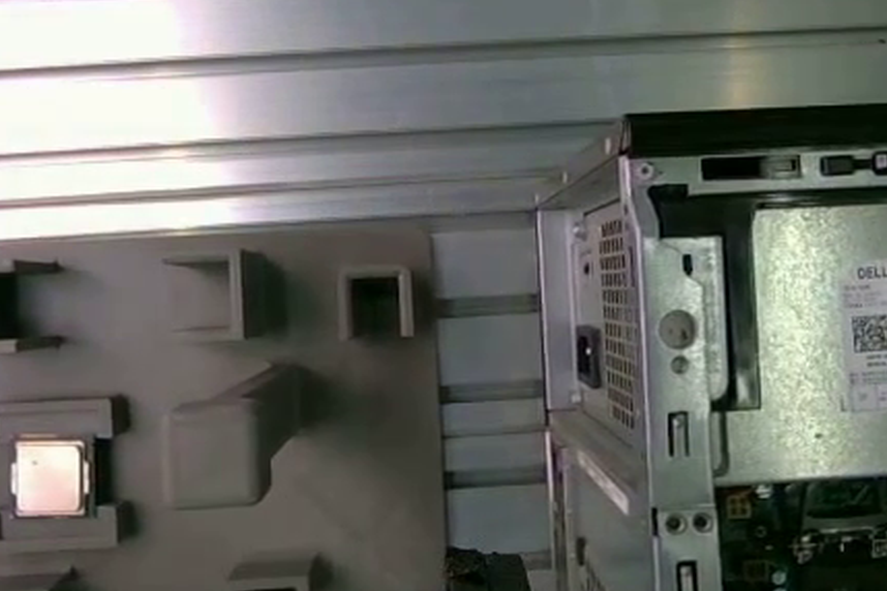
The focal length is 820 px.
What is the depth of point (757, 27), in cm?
39.1
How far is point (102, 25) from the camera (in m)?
0.384
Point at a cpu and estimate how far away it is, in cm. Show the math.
Position in the image: (50, 478)
Endpoints: (51, 437), (51, 517)
Size in pixels = 517 - 437 = 80 px
Actual size ≈ 3.5 cm
Depth = focal length * actual size / size in pixels = 820 * 3.5 / 80 = 35.9 cm
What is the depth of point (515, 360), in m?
0.382
